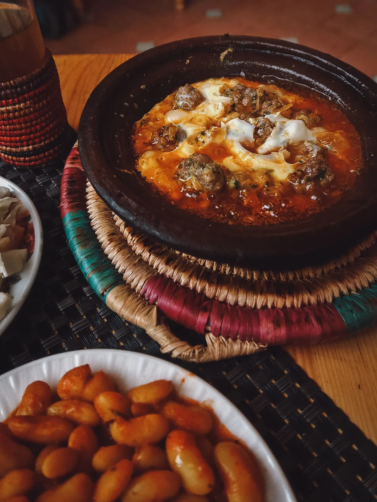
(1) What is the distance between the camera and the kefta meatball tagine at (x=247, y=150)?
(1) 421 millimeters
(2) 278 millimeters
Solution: 1
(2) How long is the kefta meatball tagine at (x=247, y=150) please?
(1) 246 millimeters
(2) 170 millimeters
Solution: 2
